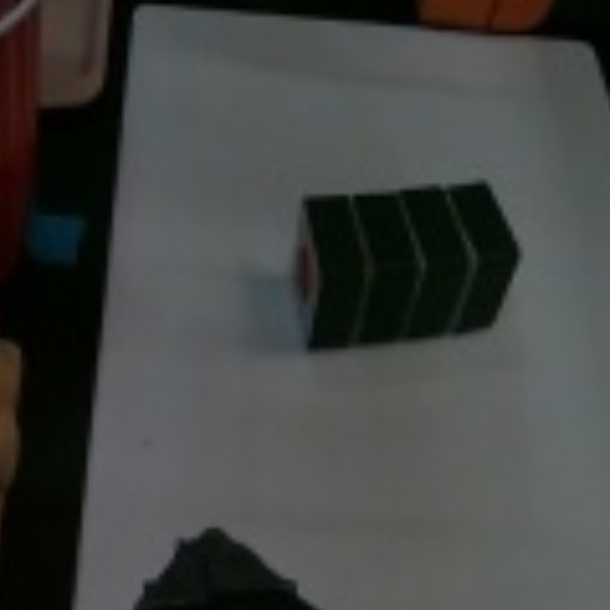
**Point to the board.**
(504, 510)

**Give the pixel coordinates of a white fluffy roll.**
This image doesn't seem to have a white fluffy roll in it.

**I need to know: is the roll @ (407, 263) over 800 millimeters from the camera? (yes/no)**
No.

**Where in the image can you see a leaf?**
I can't answer that: there isn't a leaf in the photo.

